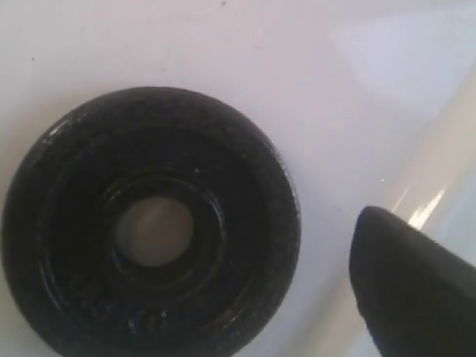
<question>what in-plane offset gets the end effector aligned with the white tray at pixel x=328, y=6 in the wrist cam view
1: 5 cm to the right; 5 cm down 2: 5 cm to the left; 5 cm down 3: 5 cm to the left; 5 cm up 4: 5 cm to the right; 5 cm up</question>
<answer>4</answer>
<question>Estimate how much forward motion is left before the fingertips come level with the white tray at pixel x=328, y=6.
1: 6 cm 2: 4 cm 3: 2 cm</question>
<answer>1</answer>
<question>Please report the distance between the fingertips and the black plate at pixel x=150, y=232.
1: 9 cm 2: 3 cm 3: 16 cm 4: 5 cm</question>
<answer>2</answer>
